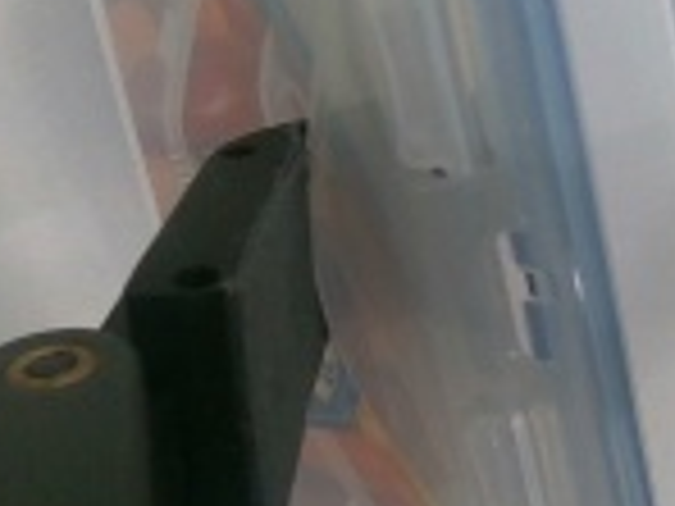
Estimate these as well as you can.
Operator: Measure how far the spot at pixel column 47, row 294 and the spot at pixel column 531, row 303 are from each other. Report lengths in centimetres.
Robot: approx. 7.4 centimetres
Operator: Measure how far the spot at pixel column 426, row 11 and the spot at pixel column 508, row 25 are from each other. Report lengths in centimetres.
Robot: approx. 0.7 centimetres
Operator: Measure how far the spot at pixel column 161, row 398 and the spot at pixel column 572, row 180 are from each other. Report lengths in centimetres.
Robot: approx. 3.8 centimetres
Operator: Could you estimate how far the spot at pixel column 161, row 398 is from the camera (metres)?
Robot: approx. 0.079 metres
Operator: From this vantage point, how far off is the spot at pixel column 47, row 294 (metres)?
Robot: approx. 0.137 metres
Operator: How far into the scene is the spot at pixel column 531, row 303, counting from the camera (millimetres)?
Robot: approx. 88 millimetres
